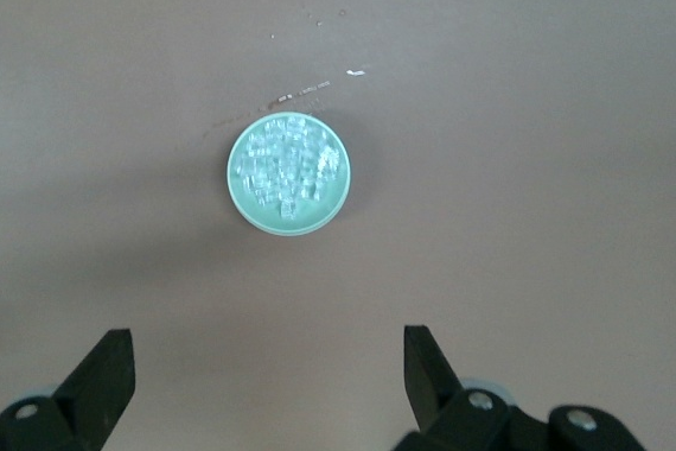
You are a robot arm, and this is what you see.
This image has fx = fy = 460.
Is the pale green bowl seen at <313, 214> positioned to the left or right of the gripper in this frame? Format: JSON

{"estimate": "right"}

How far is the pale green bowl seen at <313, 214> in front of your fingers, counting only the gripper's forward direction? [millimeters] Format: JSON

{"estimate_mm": 355}

